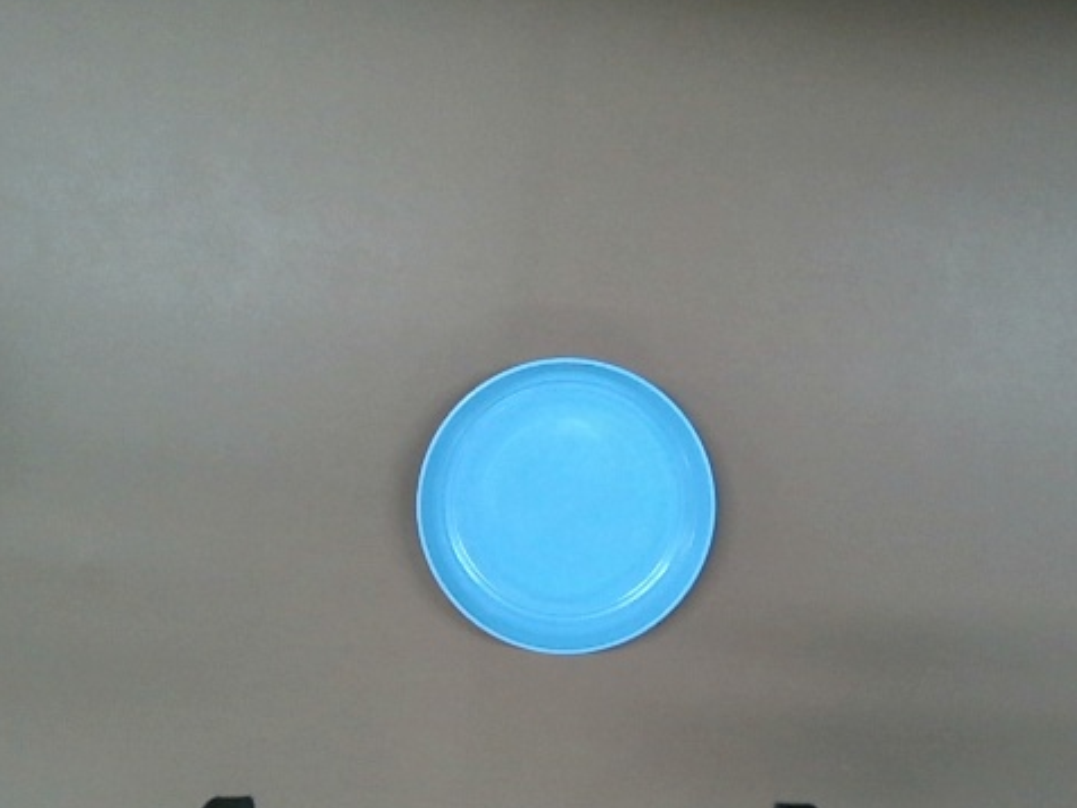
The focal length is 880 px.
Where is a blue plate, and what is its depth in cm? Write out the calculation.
Pixel: (566, 483)
Endpoints: (417, 505), (713, 505)
Span in pixels = 713 - 417 = 296 px
Actual span ~ 19.9 cm
Distance = focal length * actual span / span in pixels = 880 * 19.9 / 296 = 59.2 cm
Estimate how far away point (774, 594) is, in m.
0.618
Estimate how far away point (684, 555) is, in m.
0.599
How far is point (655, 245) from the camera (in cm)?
58.8
